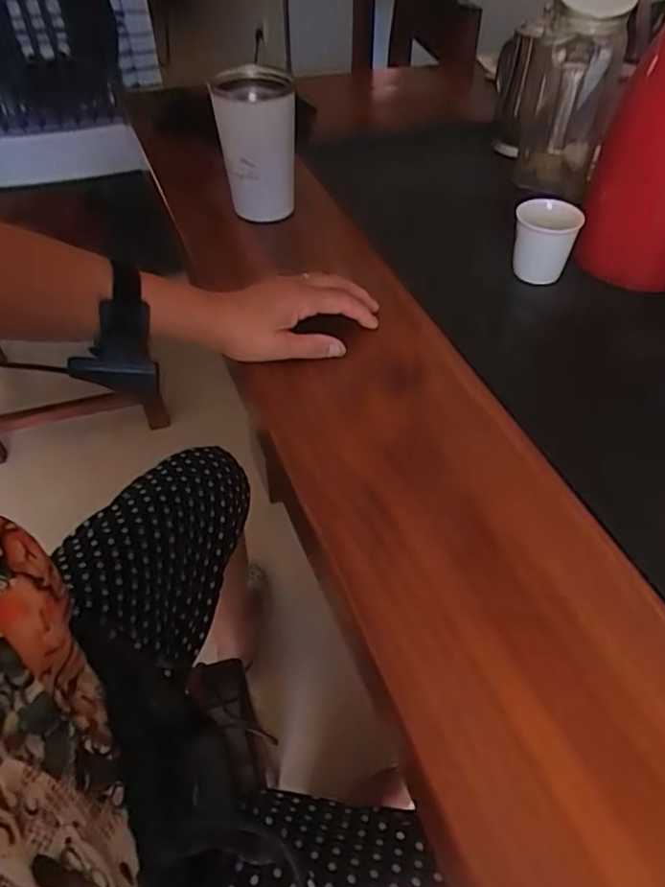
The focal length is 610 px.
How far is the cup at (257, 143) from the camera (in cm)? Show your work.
Edges: (247, 64), (281, 220)
Real size ≈ 15.8 cm
Size in pixels = √((281 - 247)² + (220 - 64)²) = 160 px
Depth = focal length · real size / size in pixels = 610 · 15.8 / 160 = 60.2 cm
